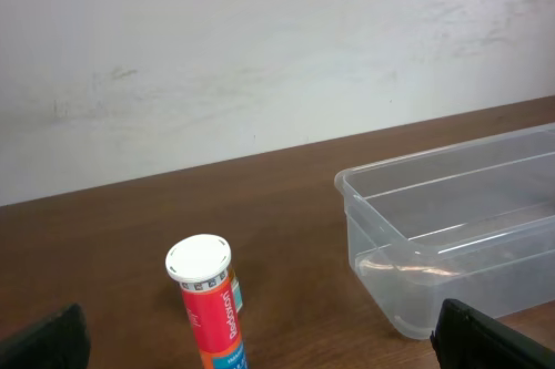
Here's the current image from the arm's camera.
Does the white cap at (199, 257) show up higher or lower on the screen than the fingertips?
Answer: Higher.
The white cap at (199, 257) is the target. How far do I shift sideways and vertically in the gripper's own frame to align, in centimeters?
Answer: 3.3 centimeters left; 3.8 centimeters down.
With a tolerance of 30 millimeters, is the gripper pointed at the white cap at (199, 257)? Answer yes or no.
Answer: no
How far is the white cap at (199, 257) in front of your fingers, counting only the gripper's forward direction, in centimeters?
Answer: About 8.0 centimeters.
